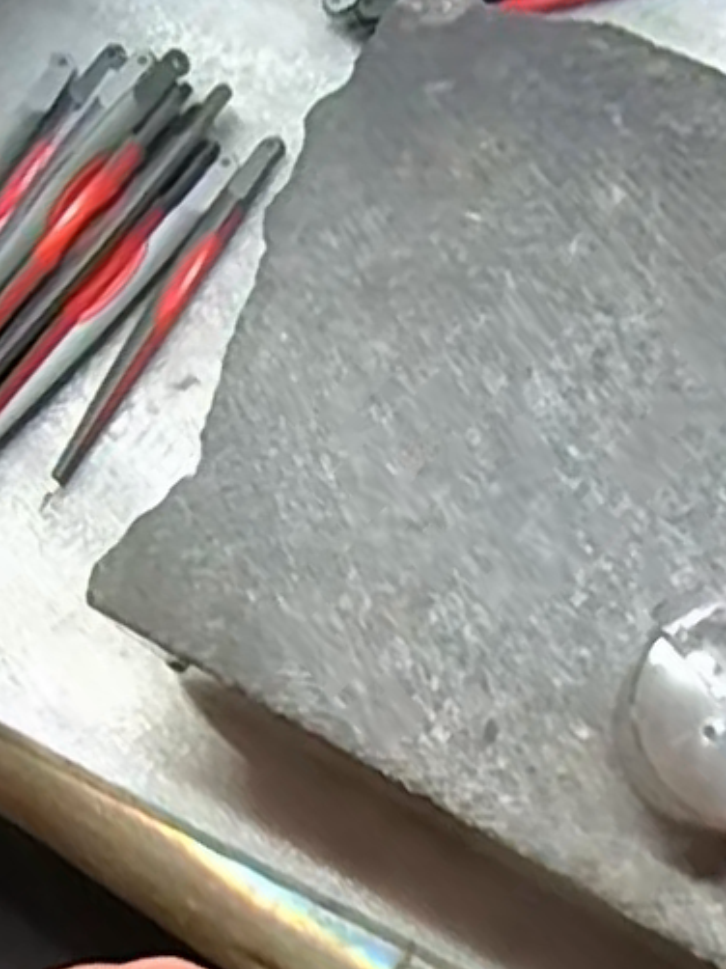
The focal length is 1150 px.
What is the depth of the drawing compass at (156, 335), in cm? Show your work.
Edges: (277, 137), (43, 501)
Physical size ≈ 10.5 cm
Size in the image = √((277 − 43)² + (501 − 137)²) = 433 px
Distance from the camera = focal length × physical size ÷ size in the image = 1150 × 10.5 ÷ 433 = 27.9 cm
